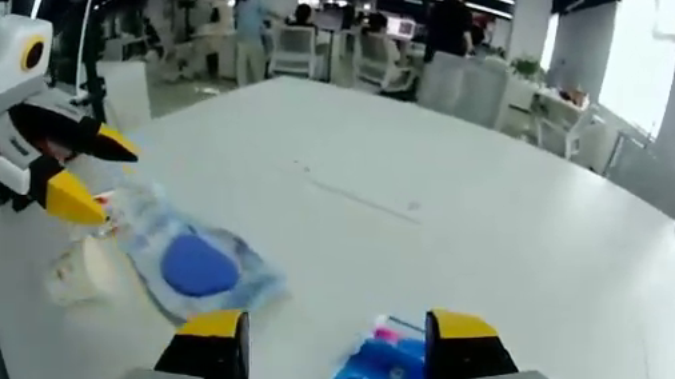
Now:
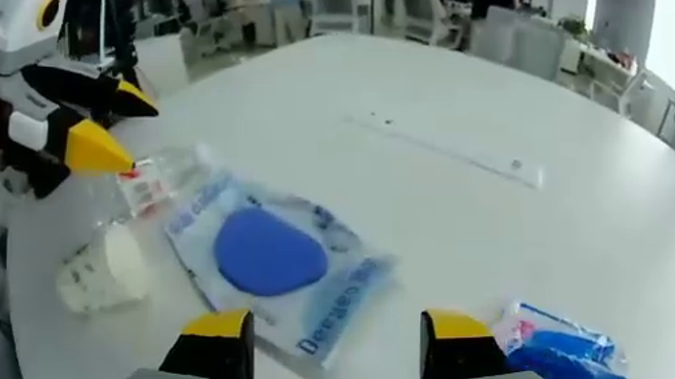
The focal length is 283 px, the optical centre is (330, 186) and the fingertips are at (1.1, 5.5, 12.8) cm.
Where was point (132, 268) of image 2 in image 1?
[101, 272]
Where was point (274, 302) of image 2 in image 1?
[200, 301]
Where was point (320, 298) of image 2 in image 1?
[230, 300]
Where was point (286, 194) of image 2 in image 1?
[215, 226]
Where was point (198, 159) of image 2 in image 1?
[153, 194]
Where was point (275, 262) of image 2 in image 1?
[203, 274]
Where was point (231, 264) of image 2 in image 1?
[172, 274]
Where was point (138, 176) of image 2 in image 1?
[106, 202]
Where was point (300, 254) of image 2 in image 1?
[221, 269]
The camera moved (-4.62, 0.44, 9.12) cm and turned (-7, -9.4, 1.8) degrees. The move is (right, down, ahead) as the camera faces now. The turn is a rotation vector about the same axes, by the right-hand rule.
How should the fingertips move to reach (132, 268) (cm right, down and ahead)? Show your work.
Same point in image 1: (101, 272)
Lens distortion: too large to triangulate
Depth ≈ 19.8 cm
Right of the camera ≈ -17.7 cm
Down from the camera ≈ 7.4 cm
From the fingertips = (right, down, depth) - fingertips = (-17.7, 7.4, 19.8) - (1.1, 5.5, 12.8) = (-18.8, 1.9, 7.0) cm
Between the fingers? no
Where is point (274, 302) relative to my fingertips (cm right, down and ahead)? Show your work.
Same point in image 1: (200, 301)
Lens distortion: too large to triangulate
Depth ≈ 19.4 cm
Right of the camera ≈ -4.2 cm
Down from the camera ≈ 8.6 cm
From the fingertips = (right, down, depth) - fingertips = (-4.2, 8.6, 19.4) - (1.1, 5.5, 12.8) = (-5.3, 3.1, 6.6) cm
Between the fingers? no
